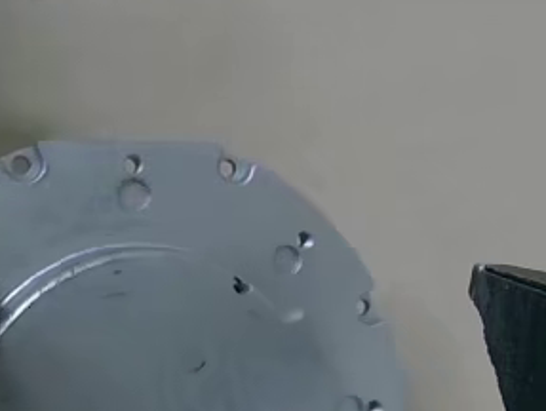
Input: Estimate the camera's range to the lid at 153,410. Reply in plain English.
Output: Measured from the camera, the lid at 153,410 is 96 millimetres away.
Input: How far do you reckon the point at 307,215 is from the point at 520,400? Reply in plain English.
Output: Going straight from the point at 307,215 to the point at 520,400 covers 36 millimetres.
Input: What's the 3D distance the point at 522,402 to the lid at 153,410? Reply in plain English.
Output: The segment joining the point at 522,402 and the lid at 153,410 has a length of 46 millimetres.
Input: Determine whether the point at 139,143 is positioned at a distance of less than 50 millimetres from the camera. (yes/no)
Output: No.
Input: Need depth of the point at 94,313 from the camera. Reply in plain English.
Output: The camera is separated from the point at 94,313 by 96 millimetres.
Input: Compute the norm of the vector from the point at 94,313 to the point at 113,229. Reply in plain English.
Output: As the crow flies, the point at 94,313 to the point at 113,229 is 12 millimetres.
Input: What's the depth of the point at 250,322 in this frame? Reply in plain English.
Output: The point at 250,322 sits 102 millimetres from the camera.
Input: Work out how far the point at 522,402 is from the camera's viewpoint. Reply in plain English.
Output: Looking through the camera, the point at 522,402 is about 96 millimetres away.
